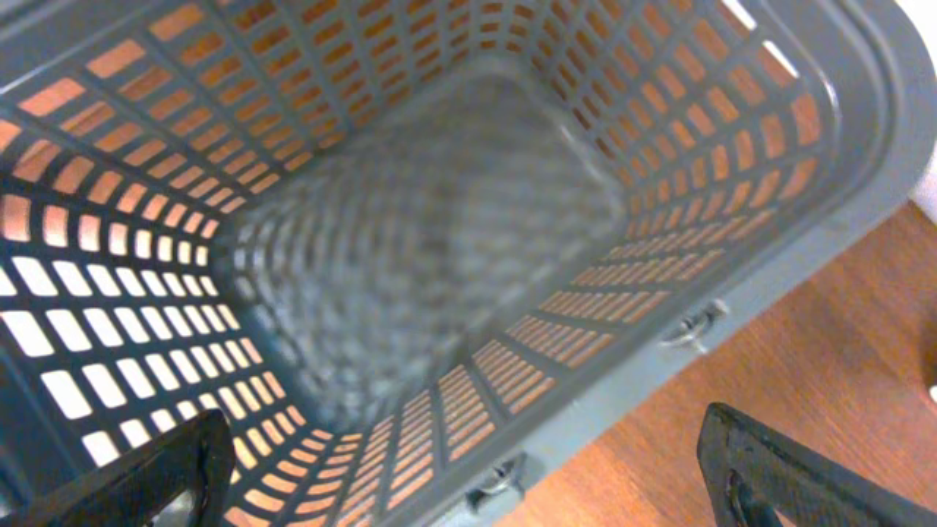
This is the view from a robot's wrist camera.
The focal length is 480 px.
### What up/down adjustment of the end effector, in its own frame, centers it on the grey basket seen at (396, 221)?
9.0 cm down

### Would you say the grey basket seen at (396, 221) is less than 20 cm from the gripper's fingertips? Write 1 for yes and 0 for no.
0

